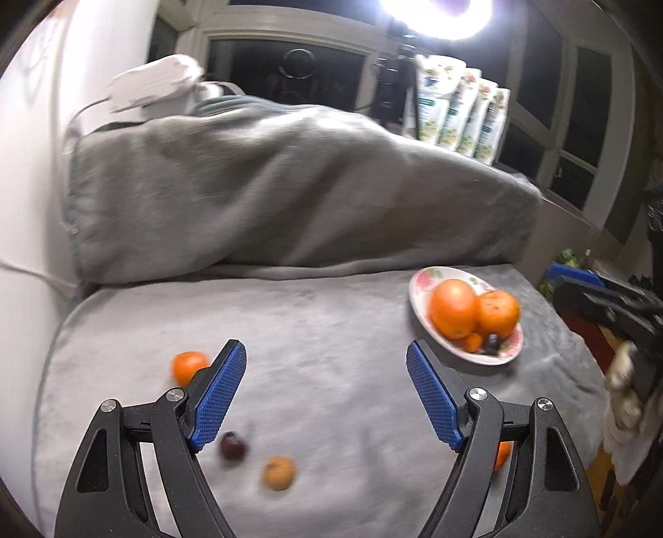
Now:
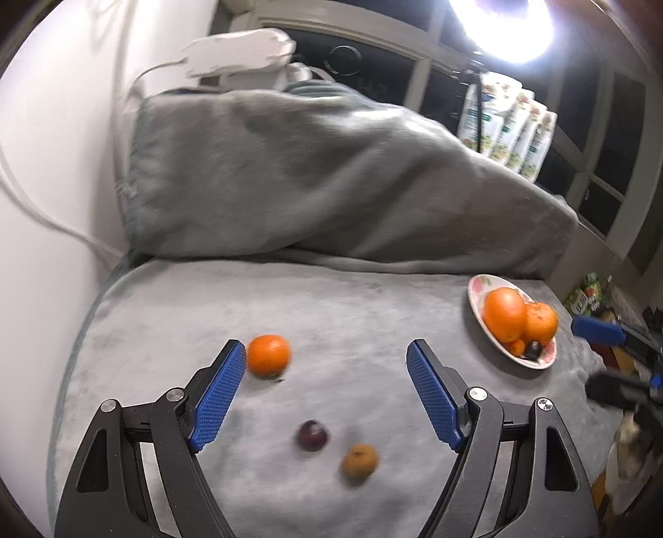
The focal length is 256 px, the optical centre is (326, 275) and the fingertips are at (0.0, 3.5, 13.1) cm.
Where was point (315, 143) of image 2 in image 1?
[221, 160]
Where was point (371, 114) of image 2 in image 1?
[280, 119]
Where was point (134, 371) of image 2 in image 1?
[88, 391]
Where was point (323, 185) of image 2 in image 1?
[237, 199]
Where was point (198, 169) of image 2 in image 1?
[126, 201]
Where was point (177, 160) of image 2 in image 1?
[107, 195]
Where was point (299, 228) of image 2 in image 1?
[219, 244]
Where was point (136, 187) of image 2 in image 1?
[76, 225]
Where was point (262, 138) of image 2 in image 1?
[175, 163]
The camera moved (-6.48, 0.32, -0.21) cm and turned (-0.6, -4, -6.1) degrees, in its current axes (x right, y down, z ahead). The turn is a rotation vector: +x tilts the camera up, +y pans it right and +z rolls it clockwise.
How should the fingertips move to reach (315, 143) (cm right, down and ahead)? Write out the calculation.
Same point in image 1: (221, 160)
Lens distortion: too large to triangulate
Depth by eye ≈ 22.5 cm
Right of the camera ≈ -1.1 cm
Down from the camera ≈ -12.9 cm
Offset = (right, down, depth) - fingertips = (-1.1, -12.9, 22.5) - (0.0, 3.5, 13.1) = (-1.1, -16.4, 9.4) cm
Between the fingers? no
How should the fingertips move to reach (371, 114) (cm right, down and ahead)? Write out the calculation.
Same point in image 1: (280, 119)
Lens distortion: too large to triangulate
Depth by eye ≈ 23.7 cm
Right of the camera ≈ 4.9 cm
Down from the camera ≈ -17.7 cm
Offset = (right, down, depth) - fingertips = (4.9, -17.7, 23.7) - (0.0, 3.5, 13.1) = (4.9, -21.2, 10.6) cm
Between the fingers? no
